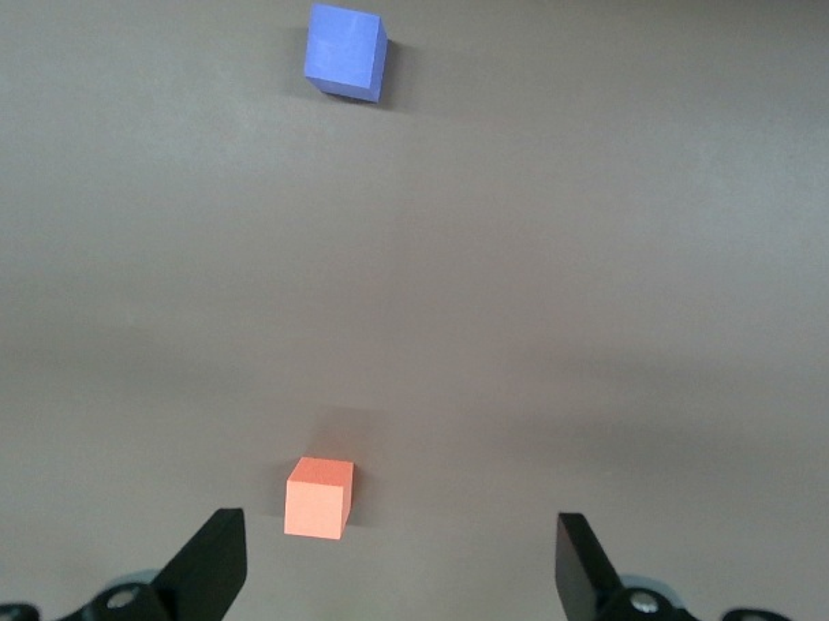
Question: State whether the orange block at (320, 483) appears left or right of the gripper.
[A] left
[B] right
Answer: A

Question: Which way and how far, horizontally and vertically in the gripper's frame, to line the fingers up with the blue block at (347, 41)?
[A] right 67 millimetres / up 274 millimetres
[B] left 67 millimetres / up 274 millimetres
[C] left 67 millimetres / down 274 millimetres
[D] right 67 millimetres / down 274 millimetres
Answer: B

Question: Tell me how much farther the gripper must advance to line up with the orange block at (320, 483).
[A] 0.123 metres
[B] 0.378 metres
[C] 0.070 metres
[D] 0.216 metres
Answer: B

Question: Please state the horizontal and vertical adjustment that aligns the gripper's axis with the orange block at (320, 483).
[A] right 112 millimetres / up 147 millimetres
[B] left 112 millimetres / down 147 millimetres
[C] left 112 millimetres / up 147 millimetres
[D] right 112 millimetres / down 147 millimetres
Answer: B

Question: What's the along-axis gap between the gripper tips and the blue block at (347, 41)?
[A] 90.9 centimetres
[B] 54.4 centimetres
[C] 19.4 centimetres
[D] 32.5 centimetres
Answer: D

